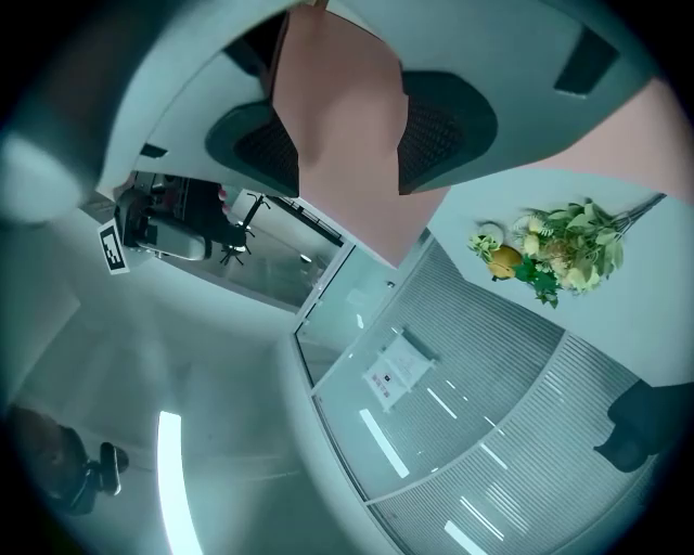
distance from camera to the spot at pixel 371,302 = 2.32 meters.
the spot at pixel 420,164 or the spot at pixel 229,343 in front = The spot at pixel 420,164.
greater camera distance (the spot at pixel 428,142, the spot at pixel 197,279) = The spot at pixel 197,279.
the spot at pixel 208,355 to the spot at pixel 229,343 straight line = 0.35 meters.
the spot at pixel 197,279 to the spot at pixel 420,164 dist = 2.27 meters.
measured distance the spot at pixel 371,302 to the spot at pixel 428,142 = 2.33 meters.
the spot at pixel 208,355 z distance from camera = 1.75 meters.
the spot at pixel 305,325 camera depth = 2.18 meters.
